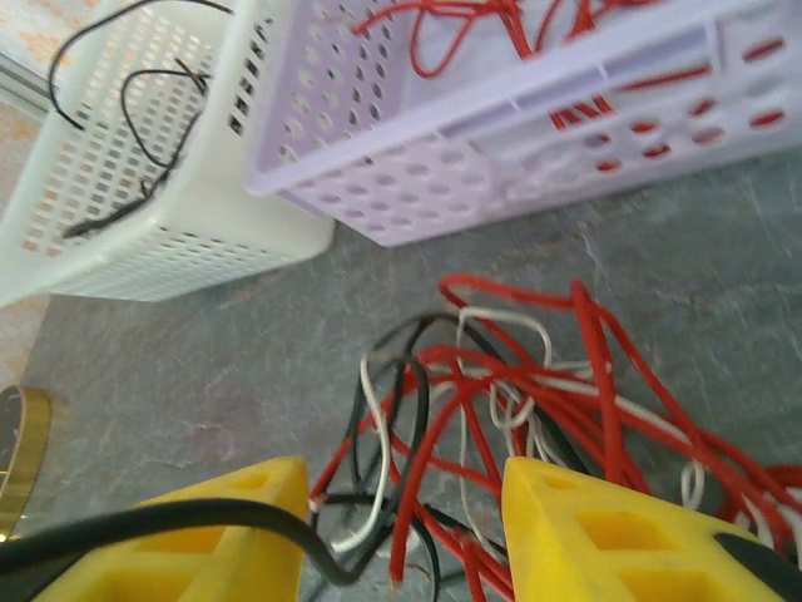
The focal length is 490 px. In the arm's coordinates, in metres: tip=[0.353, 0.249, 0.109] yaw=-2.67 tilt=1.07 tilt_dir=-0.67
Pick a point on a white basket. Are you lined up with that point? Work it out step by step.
White basket: pixel (204, 232)
Spot straight below the gripper: (578, 507)
Offset right in the picture ~ -0.122 m
Offset up in the picture ~ 0.115 m
Picture right, in the arm's axes = (cos(yaw), sin(yaw)) = (cos(-2.67), sin(-2.67)) = (-0.891, -0.454)
Picture up, in the arm's axes = (-sin(yaw), cos(yaw)) = (0.454, -0.891)
Move = offset right * picture right + offset up * picture up = -0.122 * (-0.891, -0.454) + 0.115 * (0.454, -0.891) = (0.161, -0.047) m
Target = tip + move = (0.353, 0.249) + (0.161, -0.047) = (0.514, 0.202) m
Length of the move = sqrt(0.161**2 + (-0.047)**2) = 0.168 m
Lined up (within 0.02 m)? 0.168 >= 0.02, so no
